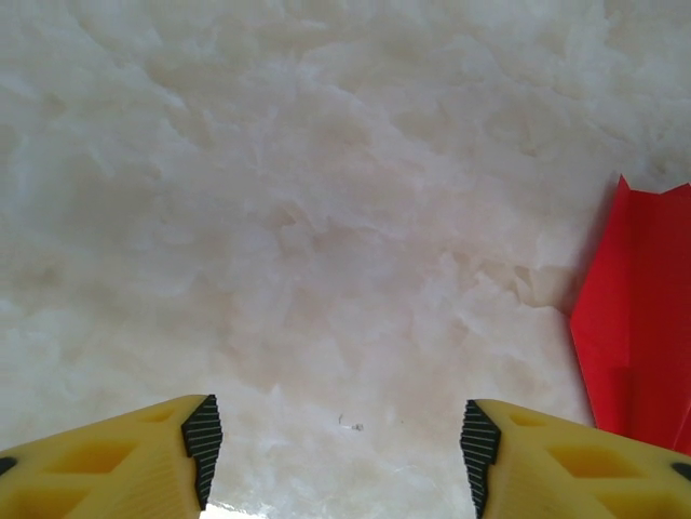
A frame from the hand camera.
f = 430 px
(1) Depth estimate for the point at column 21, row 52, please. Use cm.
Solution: 20.1
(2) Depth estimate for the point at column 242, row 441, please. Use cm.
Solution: 20.0
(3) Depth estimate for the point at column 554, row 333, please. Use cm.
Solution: 23.2
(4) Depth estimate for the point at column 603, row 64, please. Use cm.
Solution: 25.7
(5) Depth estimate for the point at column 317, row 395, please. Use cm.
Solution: 20.8
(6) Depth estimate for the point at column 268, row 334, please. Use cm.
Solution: 20.7
